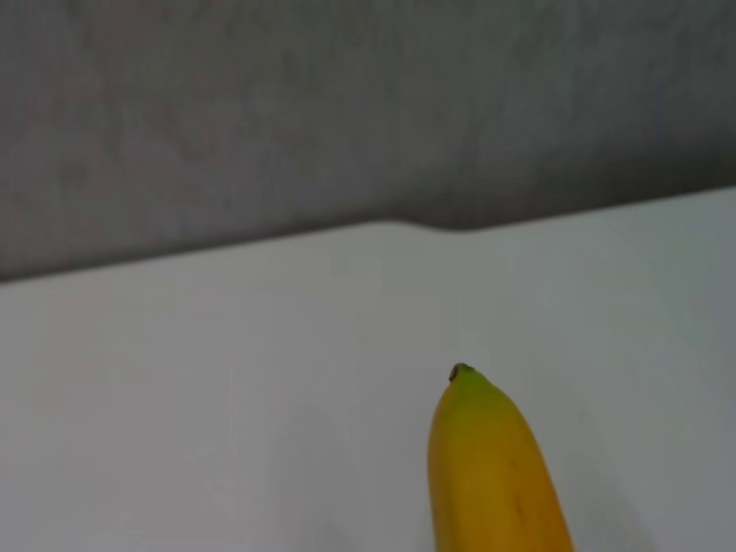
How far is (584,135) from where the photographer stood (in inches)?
16.30

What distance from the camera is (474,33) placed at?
0.363 meters

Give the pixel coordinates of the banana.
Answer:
[495,477]

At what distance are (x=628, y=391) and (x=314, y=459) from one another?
0.485 feet

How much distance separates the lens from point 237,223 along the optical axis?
16.51 inches

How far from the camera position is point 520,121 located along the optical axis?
402 mm

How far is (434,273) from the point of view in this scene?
1.289ft

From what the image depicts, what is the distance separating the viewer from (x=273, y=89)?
1.201 ft

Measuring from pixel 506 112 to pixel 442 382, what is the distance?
0.529 ft

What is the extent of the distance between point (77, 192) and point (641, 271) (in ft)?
1.020

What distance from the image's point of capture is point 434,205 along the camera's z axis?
16.97 inches

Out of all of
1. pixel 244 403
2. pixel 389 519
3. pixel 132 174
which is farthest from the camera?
pixel 132 174

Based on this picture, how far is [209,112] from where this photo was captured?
37.0 centimetres

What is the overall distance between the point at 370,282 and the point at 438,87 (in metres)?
0.112

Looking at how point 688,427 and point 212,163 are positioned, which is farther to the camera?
point 212,163

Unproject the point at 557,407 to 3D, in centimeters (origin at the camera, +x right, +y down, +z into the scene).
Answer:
(9.1, 5.9, 32.4)

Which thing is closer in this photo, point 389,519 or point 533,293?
point 389,519

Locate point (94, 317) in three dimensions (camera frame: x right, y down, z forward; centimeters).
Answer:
(-14.7, 2.2, 39.0)
